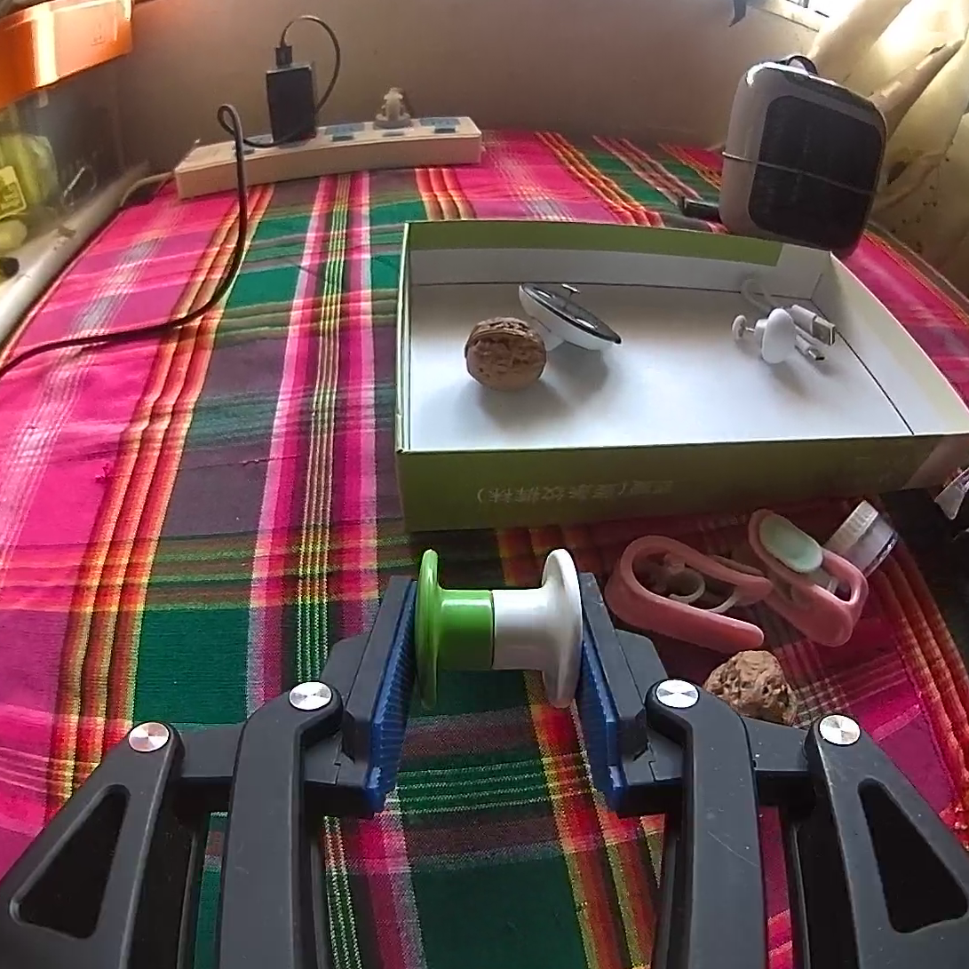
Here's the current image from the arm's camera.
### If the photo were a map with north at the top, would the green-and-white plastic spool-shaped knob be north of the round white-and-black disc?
no

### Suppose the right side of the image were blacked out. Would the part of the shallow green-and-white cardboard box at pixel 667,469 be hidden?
yes

